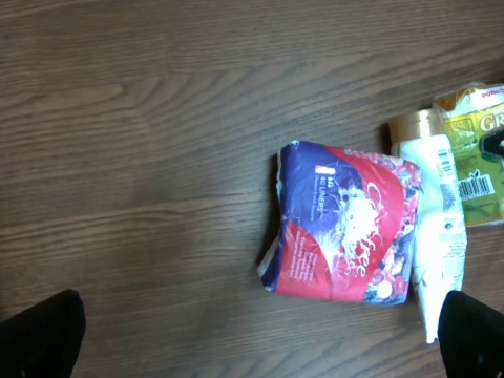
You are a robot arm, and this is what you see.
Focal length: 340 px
If the hand keeps moving straight where it points, how far until the fingertips are level with the cream tube? Reply in plain English.

Projected onto the approach axis, the distance from the fingertips to the cream tube comes to 22.9 centimeters.

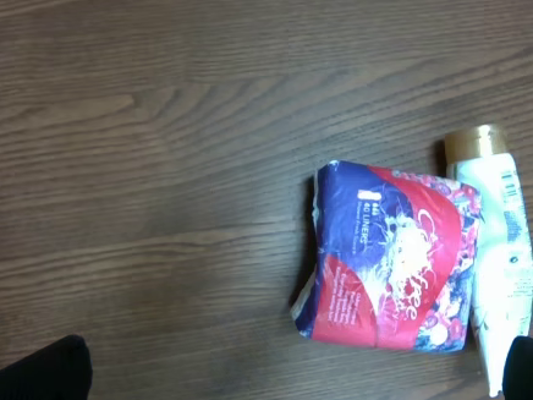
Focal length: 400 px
If the hand keeps moving straight where it points, how far until the fingertips are level with the cream tube? Reply in plain English.

Projected onto the approach axis, the distance from the fingertips to the cream tube comes to 23.0 centimeters.

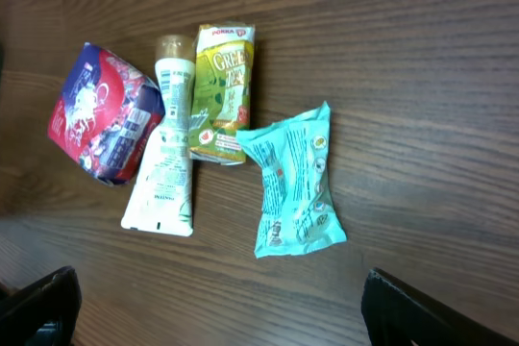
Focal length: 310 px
If the hand keeps moving straight where it points, how far until the fingertips are level with the packet at 286,147? Reply in plain English.

Projected onto the approach axis, the distance from the fingertips to the packet at 286,147 comes to 18.0 centimeters.

